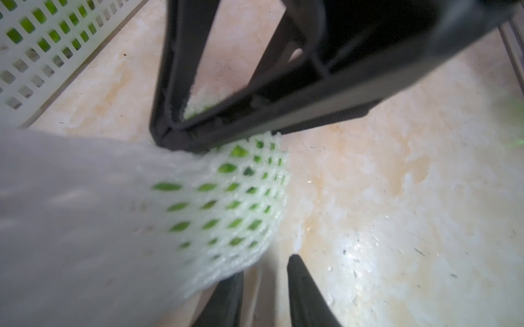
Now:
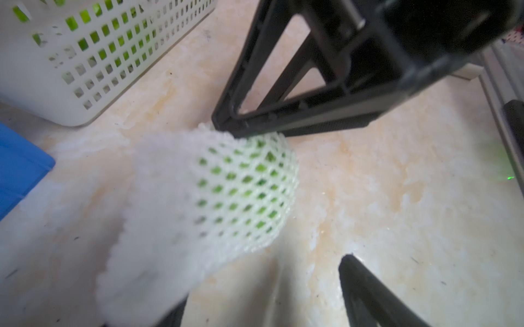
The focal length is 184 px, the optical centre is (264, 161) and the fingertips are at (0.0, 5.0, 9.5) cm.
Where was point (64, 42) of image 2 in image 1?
out of view
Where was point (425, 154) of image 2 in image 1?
[431, 122]
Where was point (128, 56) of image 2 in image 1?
[59, 37]
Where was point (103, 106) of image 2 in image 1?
[41, 102]
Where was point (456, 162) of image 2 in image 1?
[468, 128]
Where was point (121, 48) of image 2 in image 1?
[44, 28]
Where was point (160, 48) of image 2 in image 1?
[106, 24]
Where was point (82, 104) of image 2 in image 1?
[5, 103]
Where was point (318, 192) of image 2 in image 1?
[302, 181]
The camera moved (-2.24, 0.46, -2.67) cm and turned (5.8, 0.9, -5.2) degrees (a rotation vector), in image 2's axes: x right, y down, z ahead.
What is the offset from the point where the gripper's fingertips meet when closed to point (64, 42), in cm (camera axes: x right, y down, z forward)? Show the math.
Same point in image 1: out of view, so can't triangulate
Depth by eye: about 12.0 cm
Right of the camera: about -13.1 cm
Down from the camera: about -7.3 cm
Offset = (right, down, depth) - fingertips = (-13.1, -7.3, 12.0) - (0.0, 5.0, 9.5) = (-13.1, -12.3, 2.5) cm
Between the fingers? no
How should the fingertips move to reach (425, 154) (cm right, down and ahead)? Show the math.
Same point in image 1: (431, 122)
Lens distortion: small
With the camera's turn undone = (431, 122) rotated by (-5.8, -0.9, 5.2) degrees = (426, 156)
Parallax in y = 156 - 154 = 2 px, too small to triangulate
Depth by eye: about 19.5 cm
Right of the camera = (x - centre x) * depth / focal length = (425 - 264) * 19.5 / 184 = 17.1 cm
Down from the camera = (y - centre y) * depth / focal length = (154 - 161) * 19.5 / 184 = -0.7 cm
Offset = (right, down, depth) - fingertips = (17.1, -0.7, 19.5) - (0.0, 5.0, 9.5) = (17.1, -5.7, 10.0) cm
Between the fingers? no
